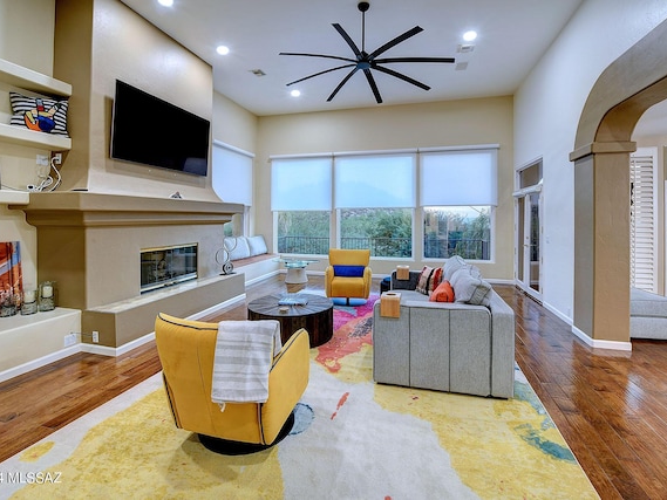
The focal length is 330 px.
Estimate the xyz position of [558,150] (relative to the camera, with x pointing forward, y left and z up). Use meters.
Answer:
(4.72, -3.20, 1.41)

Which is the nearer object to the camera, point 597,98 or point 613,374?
point 613,374

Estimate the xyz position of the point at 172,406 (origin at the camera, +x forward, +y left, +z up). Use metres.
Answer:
(2.00, 0.95, -0.94)

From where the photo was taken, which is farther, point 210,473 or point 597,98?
point 597,98

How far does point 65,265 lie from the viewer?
3587 millimetres

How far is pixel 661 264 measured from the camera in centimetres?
501

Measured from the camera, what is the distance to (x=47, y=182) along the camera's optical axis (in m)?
3.67

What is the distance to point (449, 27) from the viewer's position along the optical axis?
15.0ft

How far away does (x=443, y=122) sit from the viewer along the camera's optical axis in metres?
7.32

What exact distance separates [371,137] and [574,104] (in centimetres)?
426

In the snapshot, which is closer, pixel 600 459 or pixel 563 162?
pixel 600 459

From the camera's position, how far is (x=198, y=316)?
188 inches

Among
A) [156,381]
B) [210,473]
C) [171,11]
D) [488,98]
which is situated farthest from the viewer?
[488,98]

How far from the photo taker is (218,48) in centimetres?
517

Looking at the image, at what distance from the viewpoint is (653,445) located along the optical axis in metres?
2.09

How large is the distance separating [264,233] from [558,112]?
6.58 metres

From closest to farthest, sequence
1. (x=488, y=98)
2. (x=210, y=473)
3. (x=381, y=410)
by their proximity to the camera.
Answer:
(x=210, y=473)
(x=381, y=410)
(x=488, y=98)

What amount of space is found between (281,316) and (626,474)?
278 centimetres

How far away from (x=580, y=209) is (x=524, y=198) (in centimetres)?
280

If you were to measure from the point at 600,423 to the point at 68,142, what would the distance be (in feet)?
18.2

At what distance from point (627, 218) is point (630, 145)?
766 mm

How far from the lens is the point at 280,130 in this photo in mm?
8349

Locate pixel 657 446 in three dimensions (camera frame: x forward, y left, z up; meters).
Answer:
(2.08, -2.03, -1.24)
